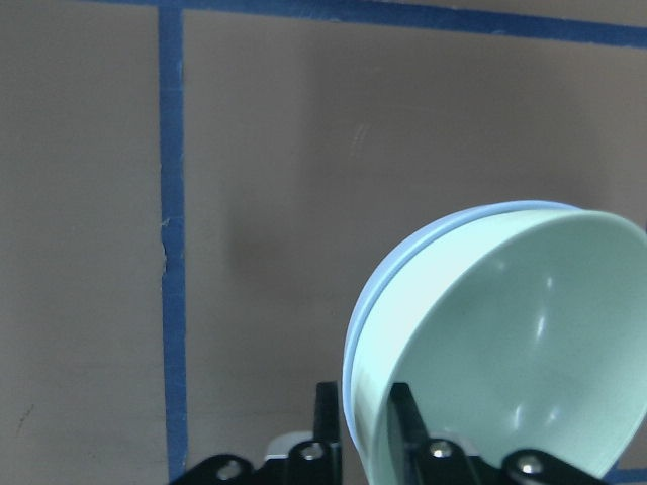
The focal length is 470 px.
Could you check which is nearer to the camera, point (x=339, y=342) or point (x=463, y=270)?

point (x=463, y=270)

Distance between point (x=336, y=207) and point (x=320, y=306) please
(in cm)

4.9

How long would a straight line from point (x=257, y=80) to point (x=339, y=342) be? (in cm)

12.8

